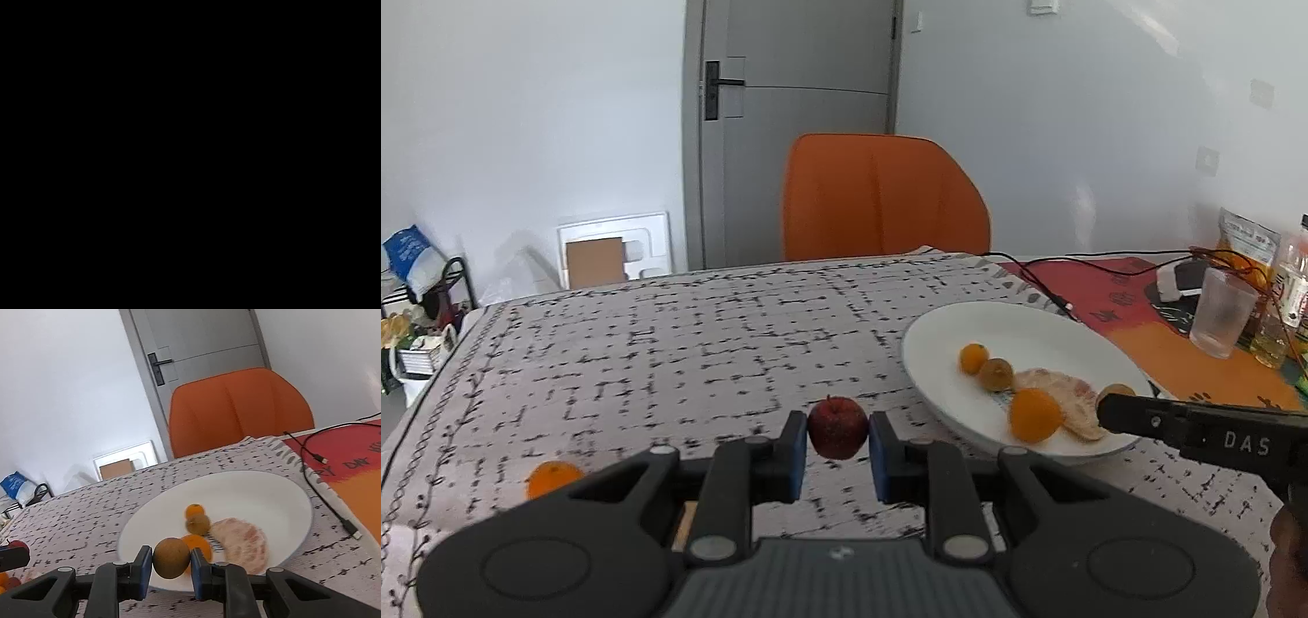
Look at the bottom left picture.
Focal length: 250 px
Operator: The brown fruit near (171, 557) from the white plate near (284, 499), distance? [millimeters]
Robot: Approximately 188 millimeters
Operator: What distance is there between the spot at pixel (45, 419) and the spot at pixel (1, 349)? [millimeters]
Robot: Approximately 759 millimeters
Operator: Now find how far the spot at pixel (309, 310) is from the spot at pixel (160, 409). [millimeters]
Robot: Approximately 1169 millimeters
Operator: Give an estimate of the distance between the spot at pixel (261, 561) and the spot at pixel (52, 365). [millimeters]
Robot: Approximately 1916 millimeters
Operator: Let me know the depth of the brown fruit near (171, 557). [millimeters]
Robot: Approximately 123 millimeters
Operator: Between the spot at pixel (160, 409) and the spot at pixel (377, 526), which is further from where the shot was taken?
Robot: The spot at pixel (160, 409)
